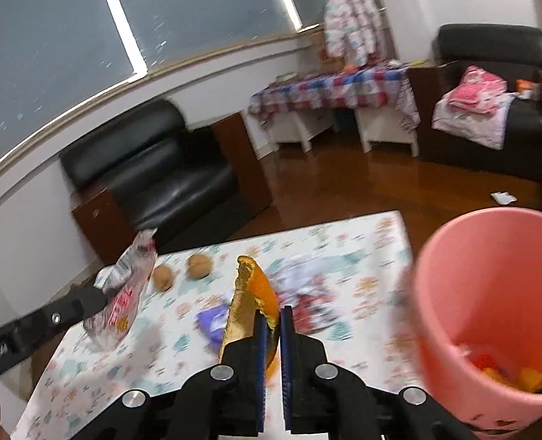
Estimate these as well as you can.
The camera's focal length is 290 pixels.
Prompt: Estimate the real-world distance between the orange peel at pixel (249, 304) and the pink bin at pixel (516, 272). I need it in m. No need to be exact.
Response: 0.33

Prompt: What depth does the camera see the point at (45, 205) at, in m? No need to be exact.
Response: 1.35

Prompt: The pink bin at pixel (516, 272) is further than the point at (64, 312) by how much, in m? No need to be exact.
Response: 0.12

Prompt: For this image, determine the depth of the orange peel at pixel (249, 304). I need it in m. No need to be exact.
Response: 0.11

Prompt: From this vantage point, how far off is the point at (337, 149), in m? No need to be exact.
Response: 2.01

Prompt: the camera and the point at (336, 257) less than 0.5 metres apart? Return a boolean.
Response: True

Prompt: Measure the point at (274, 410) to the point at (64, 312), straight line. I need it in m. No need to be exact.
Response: 0.17

